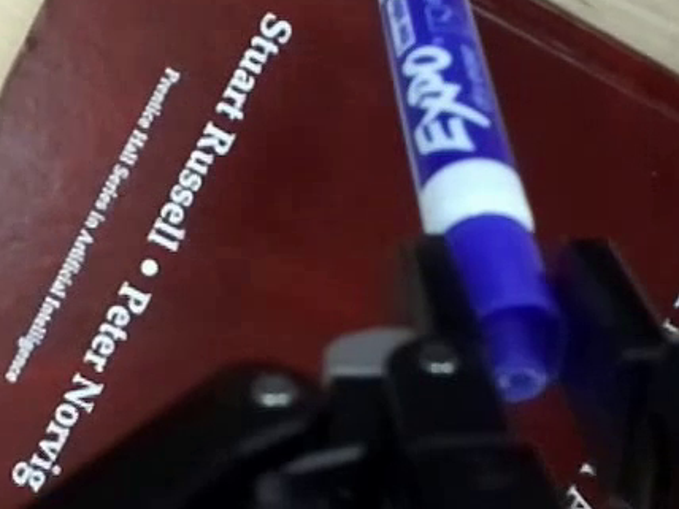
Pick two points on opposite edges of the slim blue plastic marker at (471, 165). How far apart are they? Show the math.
Actual size ≈ 1.6 cm
Endpoints: (416, 181), (511, 154)
Size in the image = √((511 − 416)² + (181 − 154)²) = 99 px
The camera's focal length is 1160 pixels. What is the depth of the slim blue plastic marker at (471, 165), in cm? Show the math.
Distance = focal length × actual size ÷ size in the image = 1160 × 1.6 ÷ 99 = 18.7 cm
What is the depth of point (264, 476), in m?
0.112
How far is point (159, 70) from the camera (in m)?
0.282
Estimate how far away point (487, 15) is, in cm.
28.7
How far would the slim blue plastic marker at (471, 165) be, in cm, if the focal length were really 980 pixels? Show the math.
Distance = focal length × actual size ÷ size in the image = 980 × 1.6 ÷ 99 = 15.8 cm
